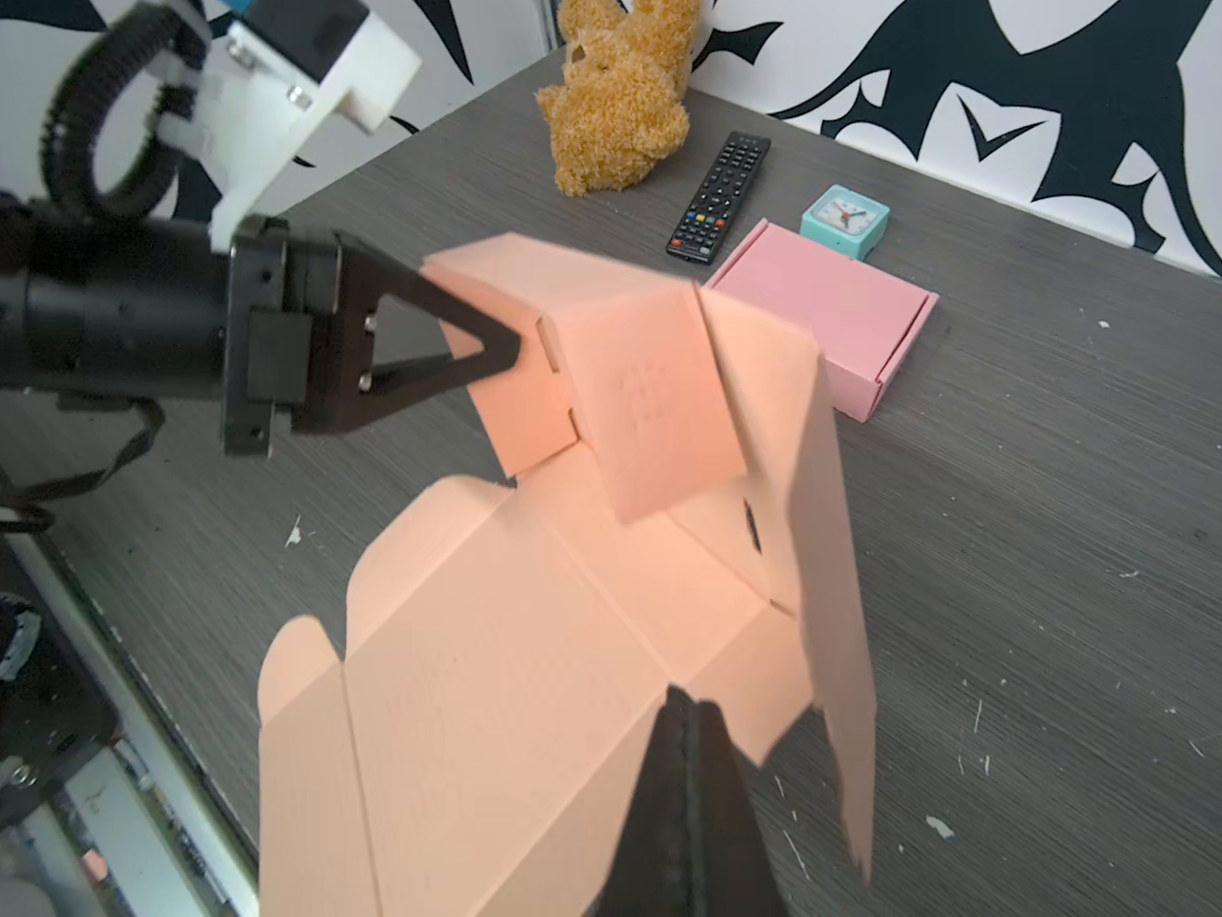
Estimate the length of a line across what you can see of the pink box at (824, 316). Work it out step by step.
Real size ≈ 15.7 cm
Endpoints: (726, 259), (902, 361)
Size in pixels = √((902 - 726)² + (361 - 259)²) = 203 px
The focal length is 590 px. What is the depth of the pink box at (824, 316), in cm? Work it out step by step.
Distance = focal length · real size / size in pixels = 590 · 15.7 / 203 = 45.6 cm
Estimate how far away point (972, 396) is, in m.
0.445
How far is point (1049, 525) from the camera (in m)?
0.384
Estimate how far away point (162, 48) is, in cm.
17.3
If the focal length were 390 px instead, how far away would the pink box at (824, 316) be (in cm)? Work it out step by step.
Distance = focal length · real size / size in pixels = 390 · 15.7 / 203 = 30.2 cm
